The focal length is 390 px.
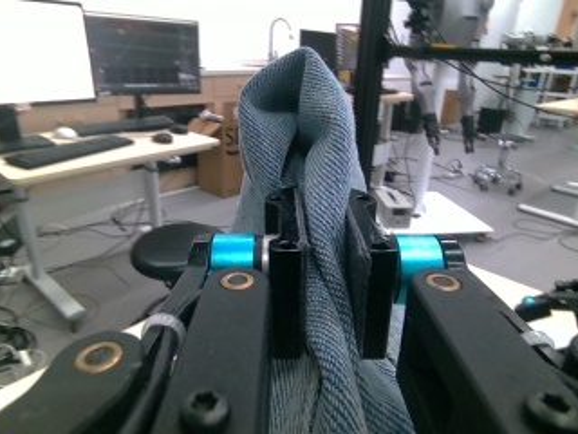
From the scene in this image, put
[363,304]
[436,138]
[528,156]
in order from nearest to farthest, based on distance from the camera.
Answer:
[363,304] → [436,138] → [528,156]

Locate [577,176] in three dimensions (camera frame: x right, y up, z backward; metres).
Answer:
(2.522, 0.356, -3.453)

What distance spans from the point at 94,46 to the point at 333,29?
2.783 metres

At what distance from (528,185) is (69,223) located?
346.6cm

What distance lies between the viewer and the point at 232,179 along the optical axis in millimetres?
2775

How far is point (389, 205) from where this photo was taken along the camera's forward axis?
2.378m

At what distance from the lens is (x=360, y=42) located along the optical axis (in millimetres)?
1433

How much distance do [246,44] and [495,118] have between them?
9.766 ft

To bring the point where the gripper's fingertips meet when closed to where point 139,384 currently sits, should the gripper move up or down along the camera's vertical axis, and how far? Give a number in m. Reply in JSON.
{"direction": "down", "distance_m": 0.017}

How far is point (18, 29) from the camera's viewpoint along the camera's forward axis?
1.287 metres

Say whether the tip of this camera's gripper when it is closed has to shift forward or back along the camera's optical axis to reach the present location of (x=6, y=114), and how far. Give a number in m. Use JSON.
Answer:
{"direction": "forward", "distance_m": 1.285}

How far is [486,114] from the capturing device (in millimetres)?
4515

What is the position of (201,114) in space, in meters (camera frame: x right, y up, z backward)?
(-0.597, 0.694, -2.644)

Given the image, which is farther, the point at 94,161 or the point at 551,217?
the point at 551,217

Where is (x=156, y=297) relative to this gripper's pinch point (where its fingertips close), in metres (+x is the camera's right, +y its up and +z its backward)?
(-0.580, -0.340, -1.559)

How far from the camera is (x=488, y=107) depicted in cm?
462.3

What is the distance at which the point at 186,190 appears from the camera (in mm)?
2843

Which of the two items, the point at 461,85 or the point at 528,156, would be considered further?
the point at 528,156

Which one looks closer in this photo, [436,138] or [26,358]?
[26,358]

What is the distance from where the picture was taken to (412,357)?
7.6 cm

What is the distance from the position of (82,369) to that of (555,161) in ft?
15.282

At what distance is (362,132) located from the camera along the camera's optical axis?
154.9 centimetres

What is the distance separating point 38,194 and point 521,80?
17.054 feet

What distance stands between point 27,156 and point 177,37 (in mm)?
855

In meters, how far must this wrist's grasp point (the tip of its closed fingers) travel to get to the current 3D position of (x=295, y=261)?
0.031

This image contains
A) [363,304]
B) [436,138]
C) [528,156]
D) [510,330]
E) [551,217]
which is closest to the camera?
[510,330]

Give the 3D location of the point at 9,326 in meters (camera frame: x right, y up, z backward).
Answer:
(-1.016, -0.398, -1.391)
